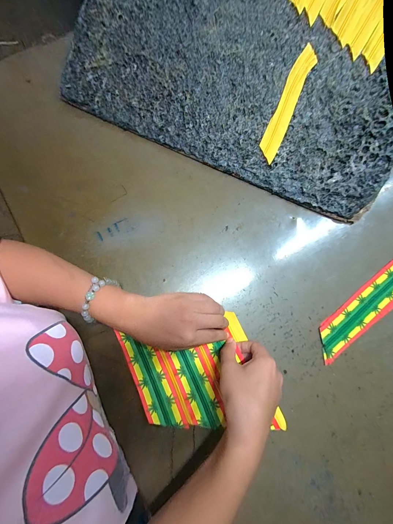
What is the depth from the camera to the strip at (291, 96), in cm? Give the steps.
Edge pixels: (312, 47), (264, 157)
Actual size across the view ≈ 19.1 cm
Apparent size = sqrt((312 - 264)^2 + (157 - 47)^2) = 120 px
Focal length ≈ 220 px
Distance from the camera = focal length * actual size / apparent size = 220 * 19.1 / 120 = 35.0 cm
